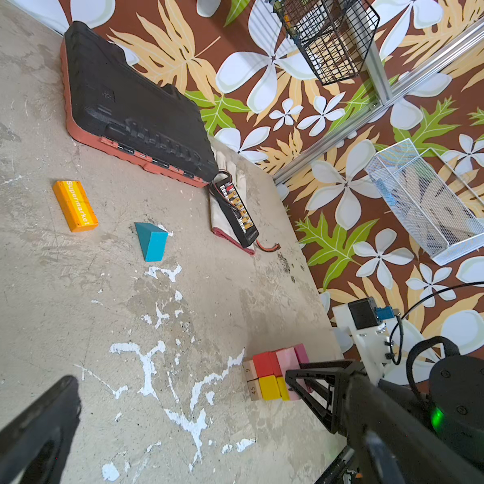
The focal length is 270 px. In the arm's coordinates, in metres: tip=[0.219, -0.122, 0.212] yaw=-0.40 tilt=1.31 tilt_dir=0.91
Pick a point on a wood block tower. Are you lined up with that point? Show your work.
Wood block tower: at (269, 373)
Going straight down, the gripper lands at: (18, 452)
Gap right in the image ≈ 0.277 m
Gap up in the image ≈ 0.102 m
Image right, in the arm's axes = (cos(yaw), sin(yaw)) = (cos(-0.40), sin(-0.40)) = (0.921, -0.389)
Image up, in the arm's axes = (-sin(yaw), cos(yaw)) = (0.389, 0.921)
Move = gap right · image right + gap up · image up = 0.277 · (0.921, -0.389) + 0.102 · (0.389, 0.921) = (0.295, -0.014) m
Target = tip + move = (0.219, -0.122) + (0.295, -0.014) = (0.514, -0.136) m
Distance to move = √(0.295² + (-0.014)²) = 0.295 m
Lined up (within 0.02 m)? 0.295 ≥ 0.02, so no
